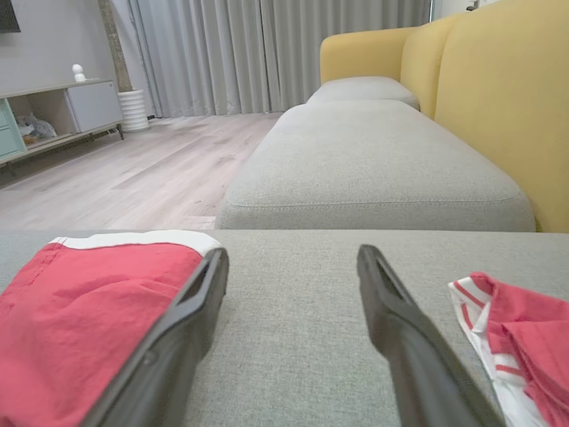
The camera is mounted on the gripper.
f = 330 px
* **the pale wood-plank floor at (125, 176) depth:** 2.0 m.
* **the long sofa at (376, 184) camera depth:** 0.6 m.
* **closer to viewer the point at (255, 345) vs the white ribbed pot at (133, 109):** The point at (255, 345).
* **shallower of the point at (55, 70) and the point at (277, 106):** The point at (55, 70).
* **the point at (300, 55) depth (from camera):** 3.4 m.
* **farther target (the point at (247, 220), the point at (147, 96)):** The point at (147, 96).
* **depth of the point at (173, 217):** 1.4 m.
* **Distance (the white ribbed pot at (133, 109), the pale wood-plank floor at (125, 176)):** 1.5 m.
